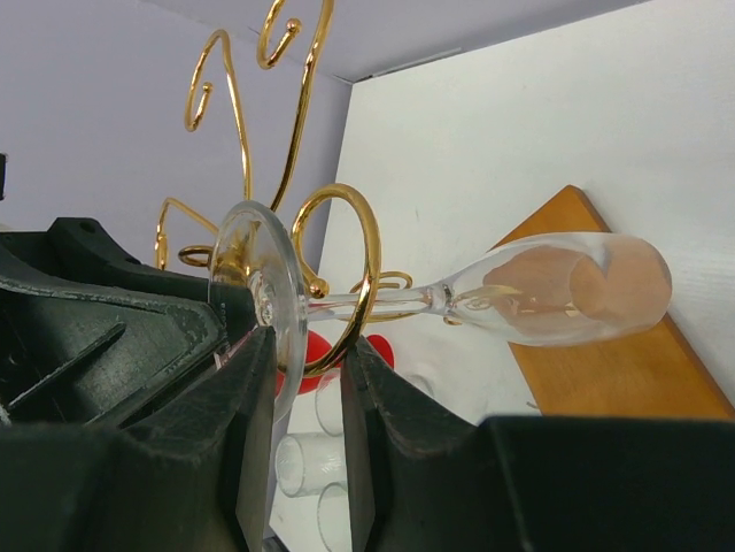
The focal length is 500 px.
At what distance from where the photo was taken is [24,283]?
159mm

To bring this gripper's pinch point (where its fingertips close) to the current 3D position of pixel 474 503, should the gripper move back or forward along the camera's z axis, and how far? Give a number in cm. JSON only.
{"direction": "back", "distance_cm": 10.6}

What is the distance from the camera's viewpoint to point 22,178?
52.3 centimetres

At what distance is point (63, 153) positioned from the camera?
1.784 ft

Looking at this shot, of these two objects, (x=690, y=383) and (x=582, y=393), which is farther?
(x=582, y=393)

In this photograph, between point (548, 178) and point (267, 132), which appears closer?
point (548, 178)

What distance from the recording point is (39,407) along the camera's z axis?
16.3cm

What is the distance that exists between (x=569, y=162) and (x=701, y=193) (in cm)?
11.2

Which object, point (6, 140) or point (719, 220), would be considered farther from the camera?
point (6, 140)

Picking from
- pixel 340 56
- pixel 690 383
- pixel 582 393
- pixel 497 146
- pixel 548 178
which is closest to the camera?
pixel 690 383

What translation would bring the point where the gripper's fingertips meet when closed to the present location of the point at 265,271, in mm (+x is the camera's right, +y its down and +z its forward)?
(-14, -19, 5)

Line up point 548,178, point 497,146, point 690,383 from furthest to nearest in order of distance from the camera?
point 497,146 > point 548,178 > point 690,383

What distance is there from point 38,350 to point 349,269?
544 mm

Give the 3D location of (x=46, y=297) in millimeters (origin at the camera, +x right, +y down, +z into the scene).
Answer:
(-114, 7, 165)

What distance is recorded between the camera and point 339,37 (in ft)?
2.058

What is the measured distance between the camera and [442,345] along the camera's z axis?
552mm

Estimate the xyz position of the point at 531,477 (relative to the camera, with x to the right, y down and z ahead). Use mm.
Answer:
(10, 13, 33)

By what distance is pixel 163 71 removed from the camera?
0.599 m

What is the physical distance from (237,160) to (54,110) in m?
0.228

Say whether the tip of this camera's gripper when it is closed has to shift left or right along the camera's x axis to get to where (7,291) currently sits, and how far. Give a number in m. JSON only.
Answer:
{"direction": "left", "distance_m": 0.114}

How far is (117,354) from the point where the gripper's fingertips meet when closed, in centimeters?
7.0

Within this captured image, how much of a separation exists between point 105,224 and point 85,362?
0.482 metres

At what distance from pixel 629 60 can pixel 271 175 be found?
452mm

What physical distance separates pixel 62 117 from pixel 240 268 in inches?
20.34

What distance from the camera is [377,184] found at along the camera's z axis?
2.228ft

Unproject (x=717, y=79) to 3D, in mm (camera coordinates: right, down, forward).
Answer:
(252, -142, 383)

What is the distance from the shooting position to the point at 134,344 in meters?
0.161
